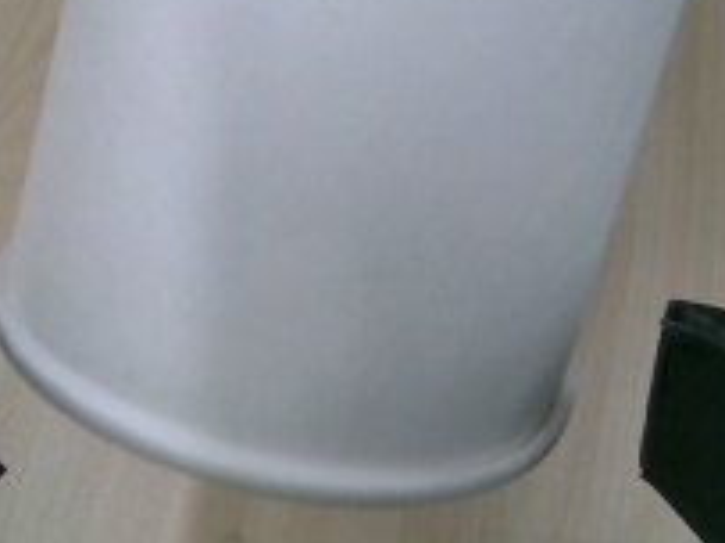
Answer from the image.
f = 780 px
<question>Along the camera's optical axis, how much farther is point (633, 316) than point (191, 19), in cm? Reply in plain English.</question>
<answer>With point (191, 19) set to zero depth, point (633, 316) sits at 17.6 centimeters.</answer>
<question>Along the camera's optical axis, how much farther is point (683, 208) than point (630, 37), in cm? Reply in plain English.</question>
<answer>With point (630, 37) set to zero depth, point (683, 208) sits at 19.7 centimeters.</answer>
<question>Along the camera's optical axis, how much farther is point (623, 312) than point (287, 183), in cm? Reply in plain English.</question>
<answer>With point (287, 183) set to zero depth, point (623, 312) sits at 17.5 centimeters.</answer>
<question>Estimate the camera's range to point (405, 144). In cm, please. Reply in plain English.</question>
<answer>As far as I can tell, point (405, 144) is 7.4 centimeters from the camera.</answer>
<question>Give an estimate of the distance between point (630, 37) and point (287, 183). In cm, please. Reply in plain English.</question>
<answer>Measured in 3D, the distance from point (630, 37) to point (287, 183) is 3.3 centimeters.</answer>
